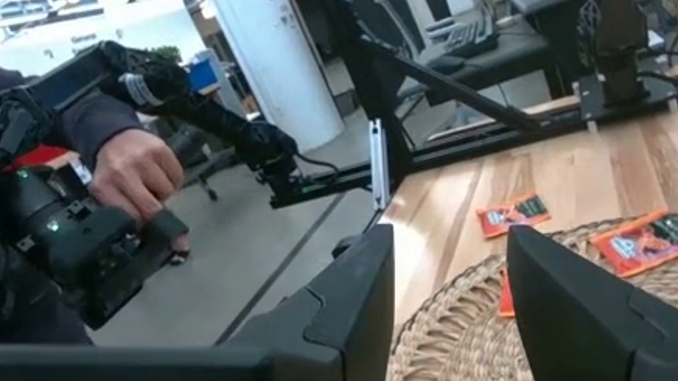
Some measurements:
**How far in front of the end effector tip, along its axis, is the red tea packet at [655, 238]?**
28.2 cm ahead.

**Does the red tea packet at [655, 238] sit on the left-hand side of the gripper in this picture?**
no

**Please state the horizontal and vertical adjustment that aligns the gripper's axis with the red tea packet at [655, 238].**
It's 20.3 cm right and 16.1 cm down.

